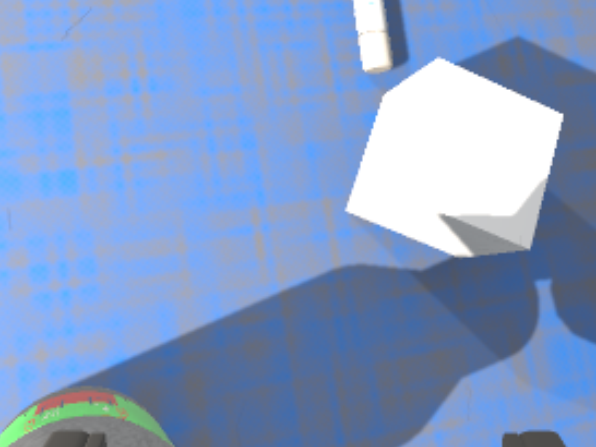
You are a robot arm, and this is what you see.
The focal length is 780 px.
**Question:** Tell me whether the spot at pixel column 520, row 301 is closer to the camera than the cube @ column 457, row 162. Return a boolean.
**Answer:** False

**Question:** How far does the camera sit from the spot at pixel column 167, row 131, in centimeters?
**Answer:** 23.6 cm

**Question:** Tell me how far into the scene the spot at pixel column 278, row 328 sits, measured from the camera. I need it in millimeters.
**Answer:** 240 mm

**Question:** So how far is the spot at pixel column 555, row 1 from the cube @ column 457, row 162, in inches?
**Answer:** 4.1 in

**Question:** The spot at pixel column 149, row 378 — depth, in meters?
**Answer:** 0.229 m

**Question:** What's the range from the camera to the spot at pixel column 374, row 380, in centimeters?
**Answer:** 24.6 cm

